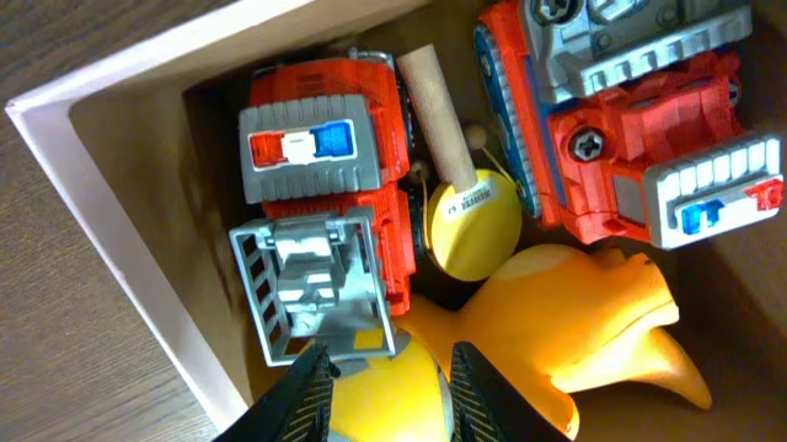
The span of the wooden handle from edge to edge is 0.014 meters.
The range from the camera to the wooden handle is 0.146 meters.
The span of the wooden handle along its longest direction is 0.056 meters.
